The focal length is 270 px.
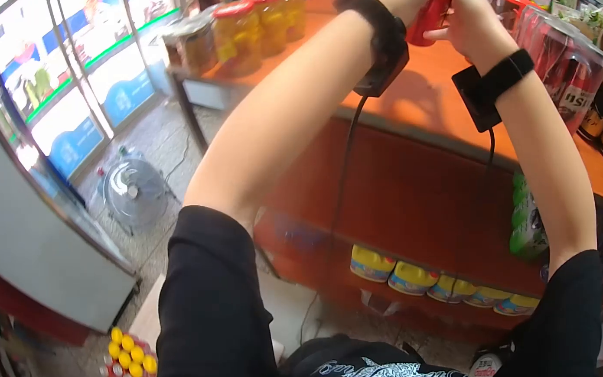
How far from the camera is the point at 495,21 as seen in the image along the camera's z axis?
143 mm

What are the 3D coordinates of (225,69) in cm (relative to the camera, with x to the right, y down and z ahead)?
(-14.1, -21.0, 43.4)

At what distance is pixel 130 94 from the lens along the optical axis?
2.477m

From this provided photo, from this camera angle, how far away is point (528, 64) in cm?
14.2

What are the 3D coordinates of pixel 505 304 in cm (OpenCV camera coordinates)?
(70.3, 44.4, 67.4)

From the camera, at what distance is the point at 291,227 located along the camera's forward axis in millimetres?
1063

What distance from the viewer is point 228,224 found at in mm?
180

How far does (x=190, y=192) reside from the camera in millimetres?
194

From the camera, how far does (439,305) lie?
1.009 metres

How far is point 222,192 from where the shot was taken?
182 mm

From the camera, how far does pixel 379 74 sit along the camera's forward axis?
21.6cm
